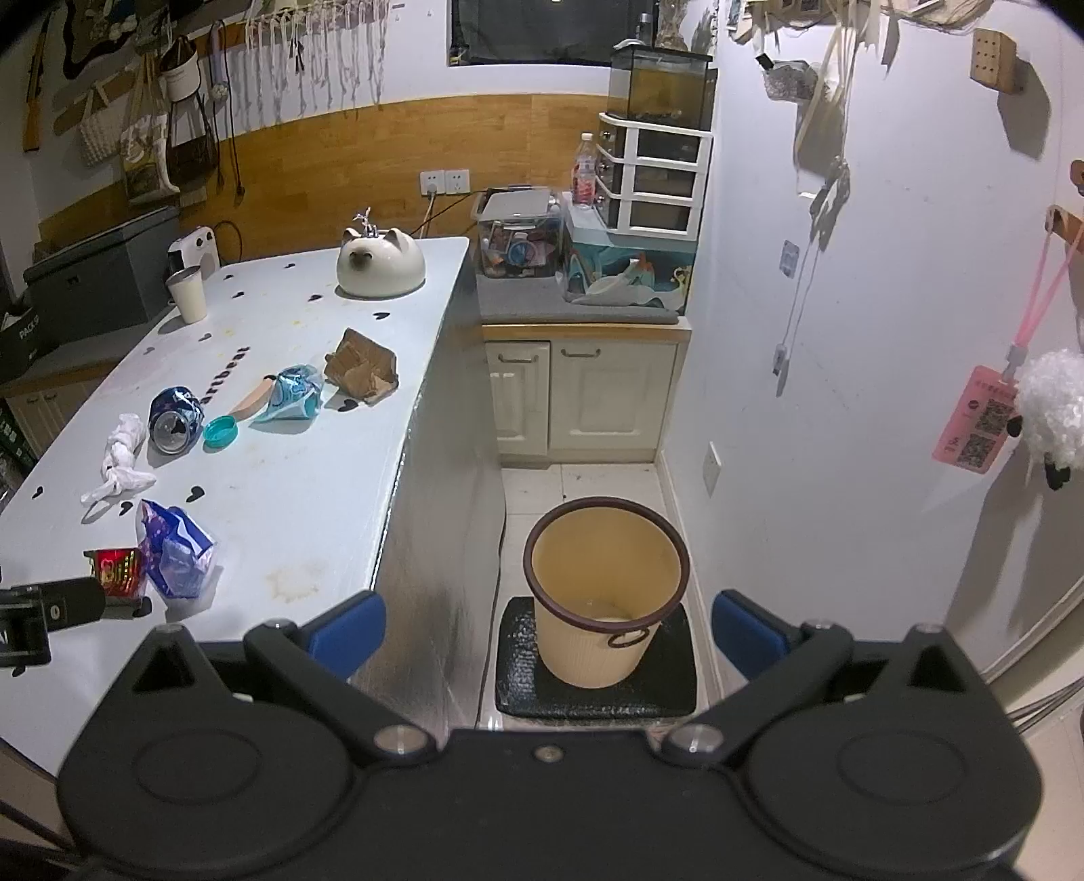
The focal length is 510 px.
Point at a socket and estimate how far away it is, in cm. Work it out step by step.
Position in the image: (713, 463)
Edge pixels: (712, 442), (712, 495)
Span in the image = 495 - 442 = 53 px
Actual span ≈ 12.3 cm
Distance = focal length · actual span / span in the image = 510 · 12.3 / 53 = 118.4 cm
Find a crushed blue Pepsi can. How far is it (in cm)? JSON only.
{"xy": [175, 423], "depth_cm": 51.1}
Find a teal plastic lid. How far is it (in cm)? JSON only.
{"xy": [220, 432], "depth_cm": 55.5}
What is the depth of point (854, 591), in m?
0.567
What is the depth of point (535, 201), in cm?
134.7
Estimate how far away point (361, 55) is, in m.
1.141
